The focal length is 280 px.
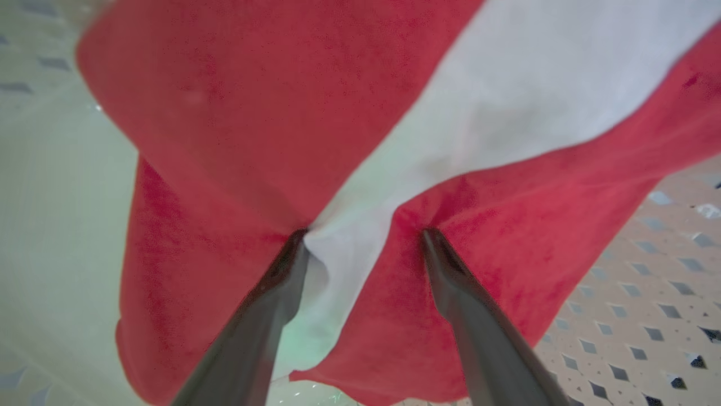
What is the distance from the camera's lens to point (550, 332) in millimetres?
138

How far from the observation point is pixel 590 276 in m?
0.126

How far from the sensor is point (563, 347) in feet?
0.431

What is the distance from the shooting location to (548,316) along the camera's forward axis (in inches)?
5.34

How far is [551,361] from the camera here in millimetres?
133

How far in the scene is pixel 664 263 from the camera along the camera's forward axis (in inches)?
3.96

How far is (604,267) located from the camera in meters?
0.120
